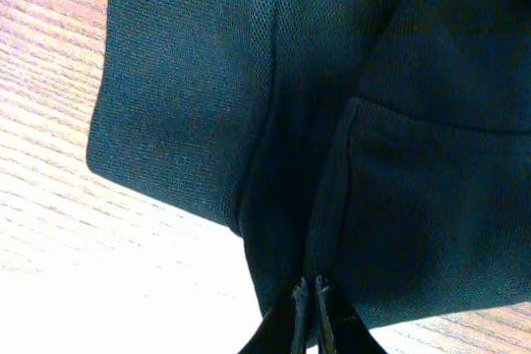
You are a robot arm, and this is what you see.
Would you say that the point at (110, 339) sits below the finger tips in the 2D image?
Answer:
yes
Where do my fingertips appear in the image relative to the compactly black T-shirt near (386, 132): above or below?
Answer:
below
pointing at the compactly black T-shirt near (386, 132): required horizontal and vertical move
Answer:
right by 27 mm, then up by 37 mm
